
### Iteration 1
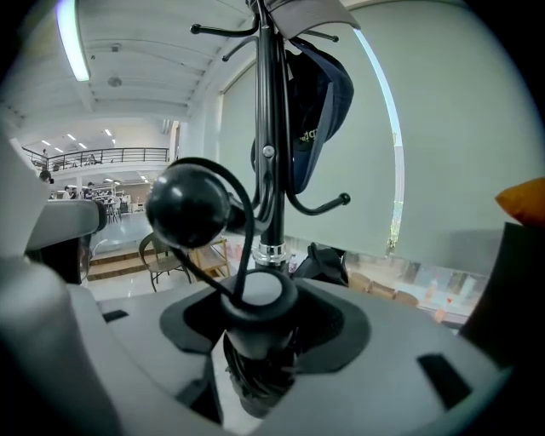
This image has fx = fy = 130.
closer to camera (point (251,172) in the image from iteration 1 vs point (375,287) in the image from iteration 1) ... Point (375,287) in the image from iteration 1

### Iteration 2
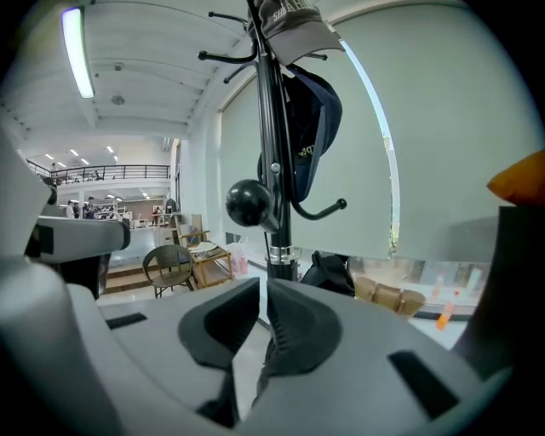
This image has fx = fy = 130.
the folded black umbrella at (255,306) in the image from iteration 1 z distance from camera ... 7.3 centimeters
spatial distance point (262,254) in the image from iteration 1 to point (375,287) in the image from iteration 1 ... 66.1 centimeters
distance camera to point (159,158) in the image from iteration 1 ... 489.2 centimeters
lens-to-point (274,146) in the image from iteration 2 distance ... 15.4 centimeters
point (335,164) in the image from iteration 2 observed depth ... 65.1 centimeters
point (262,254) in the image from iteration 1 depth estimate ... 16.2 centimeters
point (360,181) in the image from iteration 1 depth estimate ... 54.8 centimeters
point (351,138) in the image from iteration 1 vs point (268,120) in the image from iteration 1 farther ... Point (351,138) in the image from iteration 1
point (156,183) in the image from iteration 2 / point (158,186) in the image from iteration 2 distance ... 18.8 centimeters
